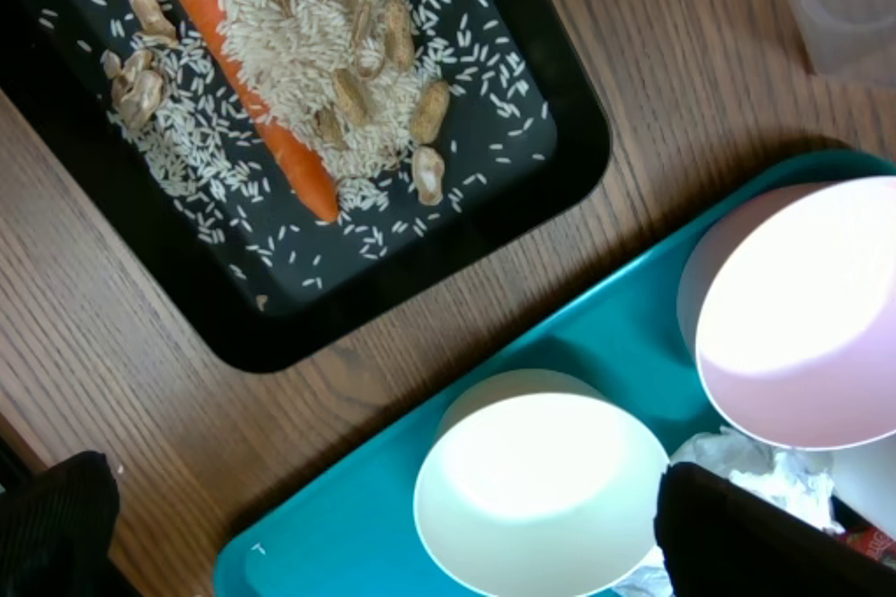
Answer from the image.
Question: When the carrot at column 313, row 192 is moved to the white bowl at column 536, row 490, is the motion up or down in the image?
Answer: Down.

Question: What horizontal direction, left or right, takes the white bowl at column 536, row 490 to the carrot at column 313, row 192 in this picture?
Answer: Left.

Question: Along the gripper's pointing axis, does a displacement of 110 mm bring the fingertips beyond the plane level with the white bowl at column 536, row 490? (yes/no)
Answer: No.

